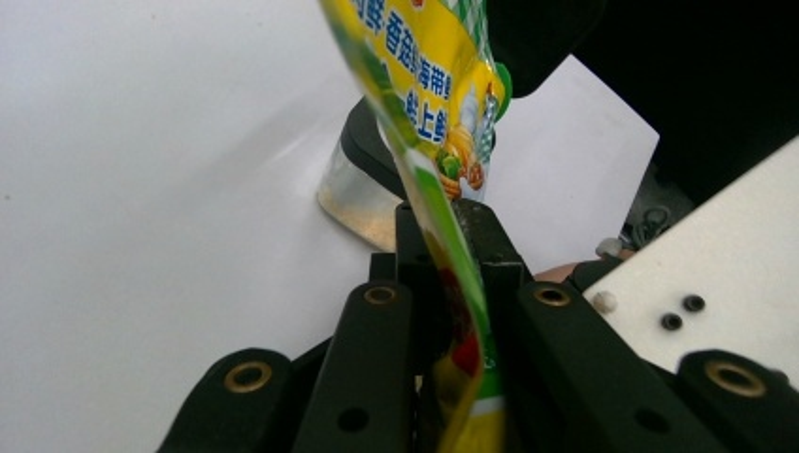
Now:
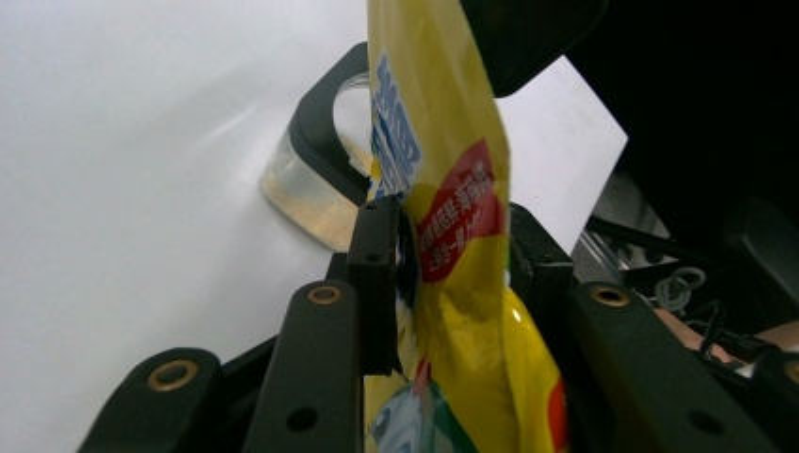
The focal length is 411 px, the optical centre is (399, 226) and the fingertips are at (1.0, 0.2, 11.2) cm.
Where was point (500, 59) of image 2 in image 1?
[518, 61]
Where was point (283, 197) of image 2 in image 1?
[337, 206]
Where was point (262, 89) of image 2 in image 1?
[312, 119]
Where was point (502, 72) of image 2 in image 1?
[521, 74]
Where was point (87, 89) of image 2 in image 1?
[172, 130]
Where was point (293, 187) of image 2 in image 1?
[345, 197]
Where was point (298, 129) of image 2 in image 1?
[349, 137]
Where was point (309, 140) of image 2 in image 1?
[360, 145]
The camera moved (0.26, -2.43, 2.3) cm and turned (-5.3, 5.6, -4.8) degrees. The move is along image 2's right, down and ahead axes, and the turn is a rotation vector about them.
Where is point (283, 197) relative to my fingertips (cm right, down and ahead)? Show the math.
Match in image 1: (337, 206)
Lens distortion: small
Corrected for the turn = (337, 206) rotated by (5.3, -5.6, 4.8) degrees = (298, 160)
Shift in y = 160 - 197 = -37 px
Pixels from centre = 160 - 226 = -66 px
Depth = (focal length * move down - pixels from centre * move ahead) / shift = (411 * (-2.43) - (-66) * 2.3) / (-37) = (-998.73 - (-151.8)) / (-37) = -846.93 / (-37) = 22.9 cm
Right of the camera = (x - centre x) * depth / focal length = (283 - 399) * 22.9 / 411 = -6.5 cm
Down from the camera = (y - centre y) * depth / focal length = (197 - 226) * 22.9 / 411 = -1.6 cm
From the fingertips = (right, down, depth) - fingertips = (-6.5, -1.6, 22.9) - (1.0, 0.2, 11.2) = (-7.5, -1.8, 11.7) cm
Would closing now pinch that exact spot? no
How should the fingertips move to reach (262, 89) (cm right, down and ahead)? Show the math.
Match in image 1: (312, 119)
Lens distortion: small
Corrected for the turn = (312, 119) rotated by (5.3, -5.6, 4.8) degrees = (277, 65)
Shift in y = 65 - 89 = -24 px
Pixels from centre = 65 - 226 = -161 px
Depth = (focal length * move down - pixels from centre * move ahead) / shift = (411 * (-2.43) - (-161) * 2.3) / (-24) = (-998.73 - (-370.3)) / (-24) = -628.43 / (-24) = 26.2 cm
Right of the camera = (x - centre x) * depth / focal length = (262 - 399) * 26.2 / 411 = -8.7 cm
Down from the camera = (y - centre y) * depth / focal length = (89 - 226) * 26.2 / 411 = -8.7 cm
From the fingertips = (right, down, depth) - fingertips = (-8.7, -8.7, 26.2) - (1.0, 0.2, 11.2) = (-9.7, -8.9, 15.0) cm
Would closing now pinch that exact spot? no
